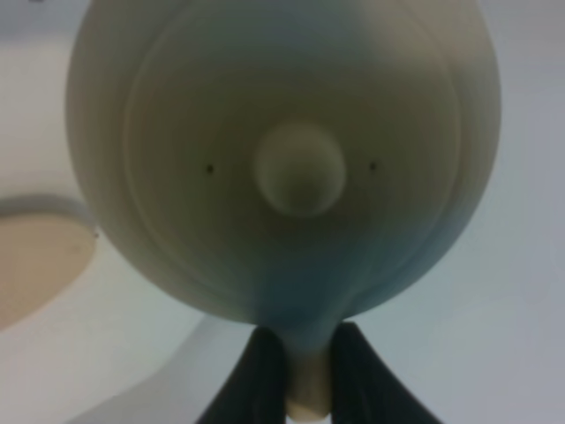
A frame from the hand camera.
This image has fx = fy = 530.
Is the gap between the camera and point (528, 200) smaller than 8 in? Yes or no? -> no
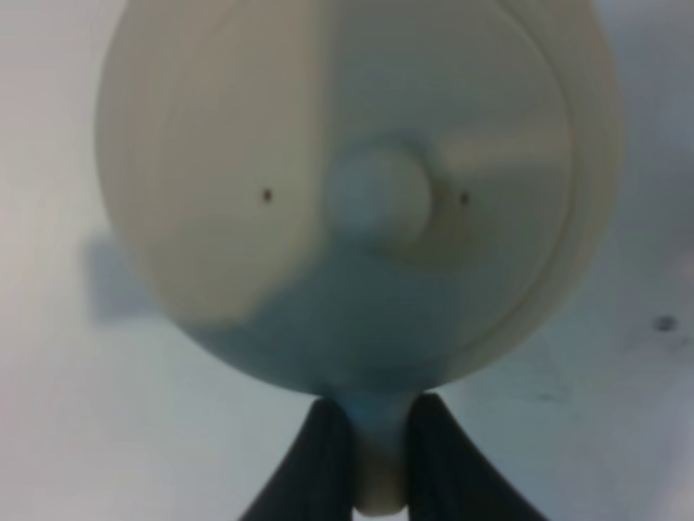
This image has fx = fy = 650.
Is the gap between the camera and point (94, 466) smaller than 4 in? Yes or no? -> no
